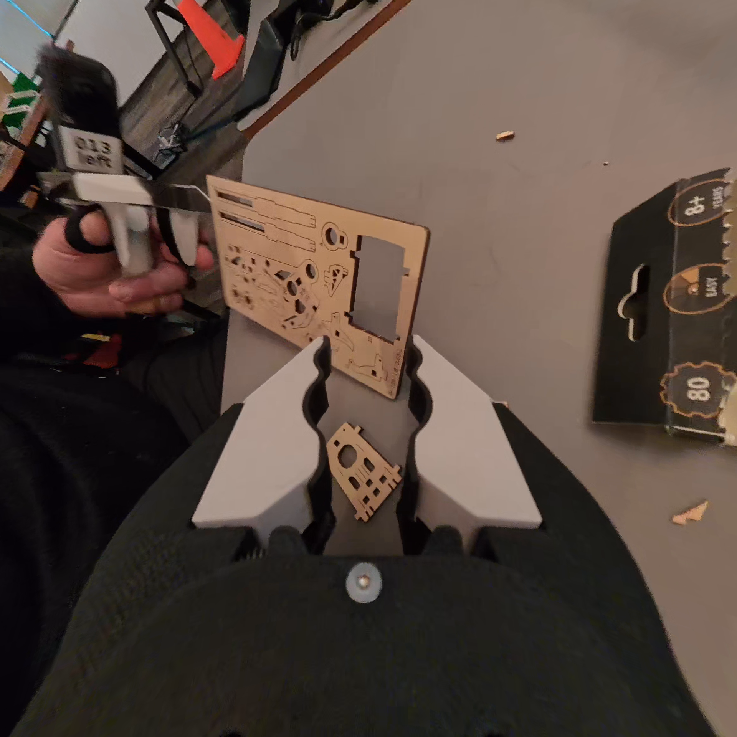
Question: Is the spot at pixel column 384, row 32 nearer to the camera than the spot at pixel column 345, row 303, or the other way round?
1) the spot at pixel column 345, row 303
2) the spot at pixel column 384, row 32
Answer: 1)

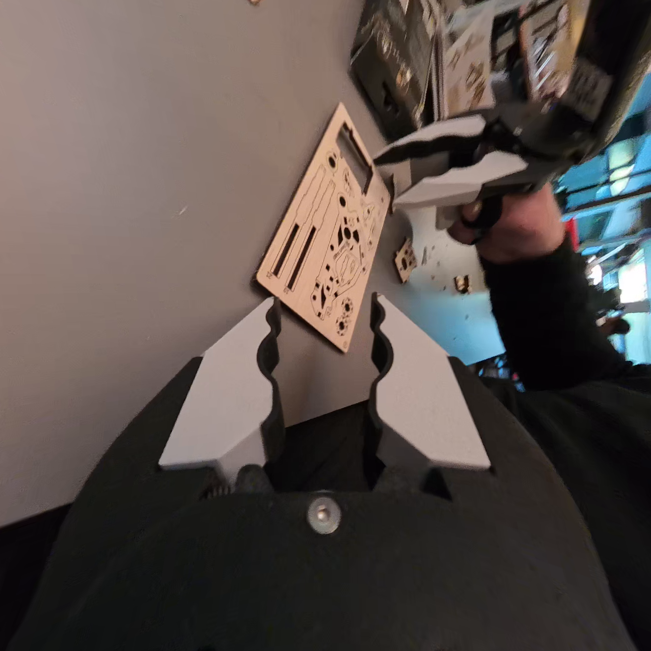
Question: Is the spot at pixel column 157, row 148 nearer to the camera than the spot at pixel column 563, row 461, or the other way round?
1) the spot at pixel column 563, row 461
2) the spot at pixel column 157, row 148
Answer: 2)

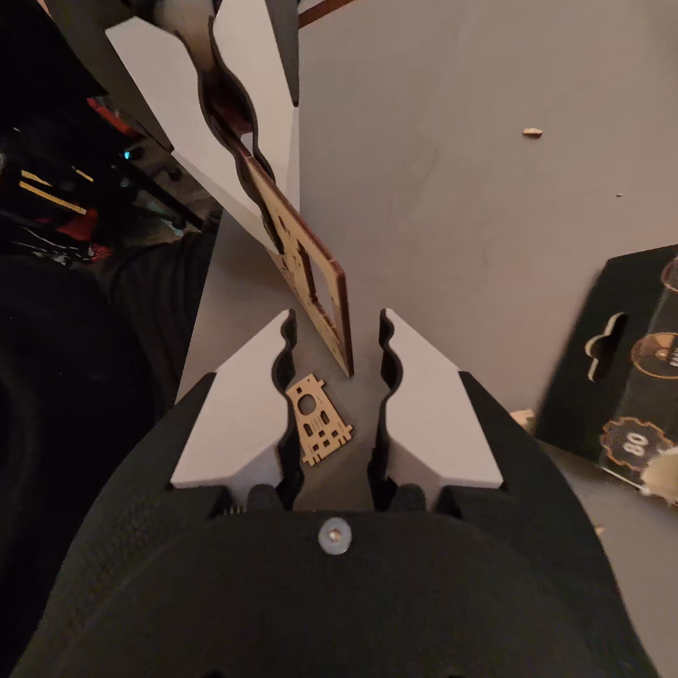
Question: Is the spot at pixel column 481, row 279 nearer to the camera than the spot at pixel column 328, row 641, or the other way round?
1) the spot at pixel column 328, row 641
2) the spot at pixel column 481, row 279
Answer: 1)

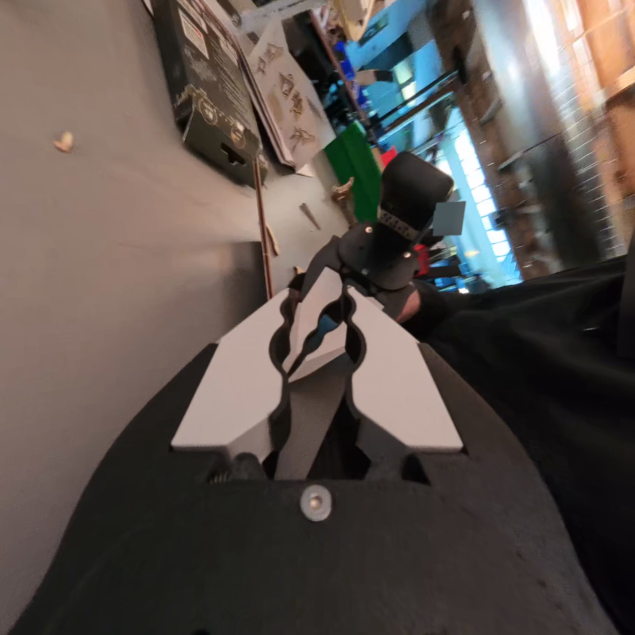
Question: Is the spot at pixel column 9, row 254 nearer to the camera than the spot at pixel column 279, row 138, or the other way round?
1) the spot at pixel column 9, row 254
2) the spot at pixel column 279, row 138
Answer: 1)

